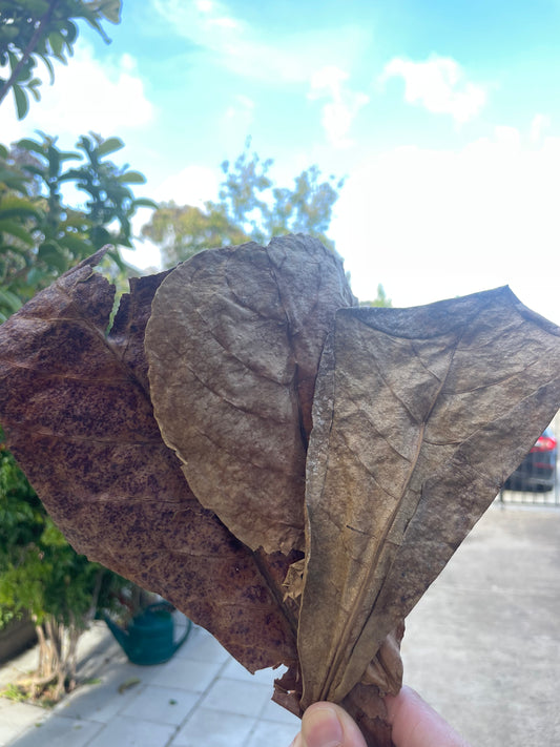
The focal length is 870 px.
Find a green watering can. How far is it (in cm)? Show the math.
Location: (149, 635)
Opposite edges: (117, 641), (190, 627)
Apparent span = √((190 - 117)² + (641 - 627)²) = 74 px
Actual span ≈ 27.0 cm
Distance from the camera = focal length · actual span / apparent span = 870 · 27.0 / 74 = 317.4 cm
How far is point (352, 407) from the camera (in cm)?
155.8
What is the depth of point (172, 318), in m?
1.54
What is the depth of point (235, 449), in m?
1.56
